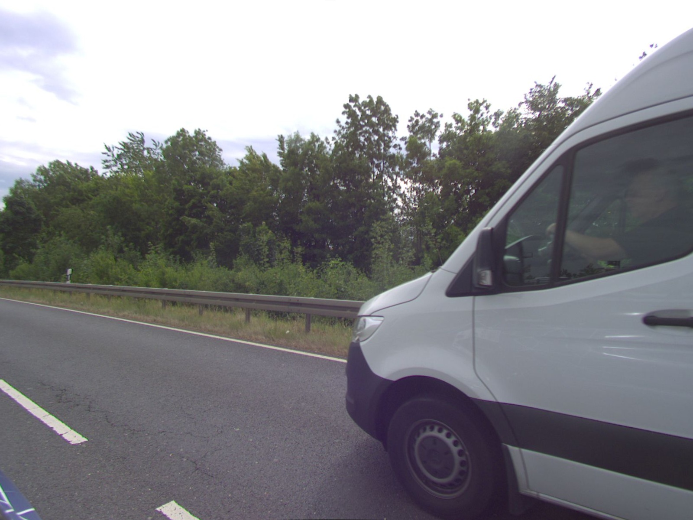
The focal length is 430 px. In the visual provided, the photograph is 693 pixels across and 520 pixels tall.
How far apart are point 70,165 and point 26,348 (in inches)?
1740

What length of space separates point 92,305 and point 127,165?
86.6 feet

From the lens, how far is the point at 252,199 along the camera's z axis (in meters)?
23.5

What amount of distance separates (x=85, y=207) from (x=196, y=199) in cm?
1604

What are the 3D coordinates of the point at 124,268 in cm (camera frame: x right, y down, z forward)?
(-1048, 38, 1995)

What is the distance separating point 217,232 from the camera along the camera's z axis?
81.5ft

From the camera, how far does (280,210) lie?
22805 millimetres

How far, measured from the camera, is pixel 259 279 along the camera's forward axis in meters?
12.9

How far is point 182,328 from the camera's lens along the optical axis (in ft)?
32.0

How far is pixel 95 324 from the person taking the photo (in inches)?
418

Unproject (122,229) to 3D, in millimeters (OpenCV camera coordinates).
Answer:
(-16608, -2228, 31282)

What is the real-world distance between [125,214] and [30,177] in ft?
67.0

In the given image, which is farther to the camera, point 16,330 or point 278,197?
point 278,197

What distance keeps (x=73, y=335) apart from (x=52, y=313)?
5732 mm

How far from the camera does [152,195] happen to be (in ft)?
101

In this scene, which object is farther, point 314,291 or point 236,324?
point 314,291

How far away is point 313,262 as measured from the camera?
24649 millimetres

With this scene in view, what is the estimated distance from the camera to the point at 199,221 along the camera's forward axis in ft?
86.0

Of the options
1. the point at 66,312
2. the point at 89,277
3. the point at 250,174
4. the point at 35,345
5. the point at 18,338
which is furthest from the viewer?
the point at 250,174

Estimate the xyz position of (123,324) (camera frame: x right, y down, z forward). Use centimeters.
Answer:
(-555, 155, 1048)

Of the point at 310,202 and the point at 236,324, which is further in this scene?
the point at 310,202

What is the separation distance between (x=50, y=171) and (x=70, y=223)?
7718 millimetres

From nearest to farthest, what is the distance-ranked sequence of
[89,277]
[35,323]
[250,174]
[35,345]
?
[35,345] → [35,323] → [89,277] → [250,174]
